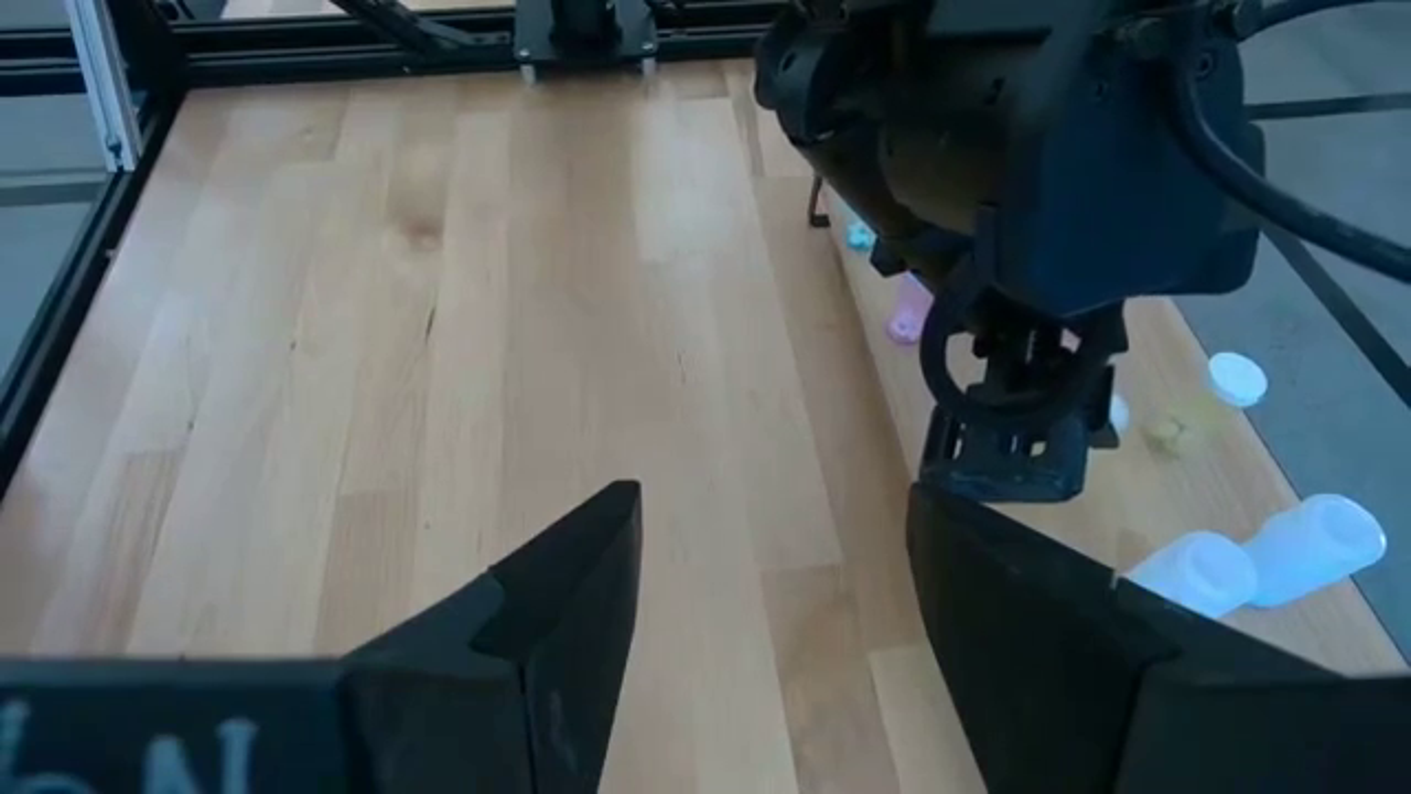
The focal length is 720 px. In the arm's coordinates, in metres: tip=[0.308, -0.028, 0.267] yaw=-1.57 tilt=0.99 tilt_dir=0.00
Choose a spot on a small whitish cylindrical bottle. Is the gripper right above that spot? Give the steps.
Small whitish cylindrical bottle: at (1237, 382)
Going straight down, the gripper lands at: (719, 774)
Error right in the image ≈ 0.245 m
Error up in the image ≈ 0.152 m
Image right, in the arm's axes = (cos(yaw), sin(yaw)) = (cos(-1.57), sin(-1.57)) = (0.001, -1.000)
Image up, in the arm's axes = (-sin(yaw), cos(yaw)) = (1.000, 0.001)
Move = error right × image right + error up × image up = 0.245 × (0.001, -1.000) + 0.152 × (1.000, 0.001) = (0.152, -0.245) m
Goal = tip + move = (0.308, -0.028) + (0.152, -0.245) = (0.460, -0.273) m
Length of the move = √(0.152² + (-0.245)²) = 0.288 m
Lined up (within 0.02 m)? 0.288 ≥ 0.02, so no
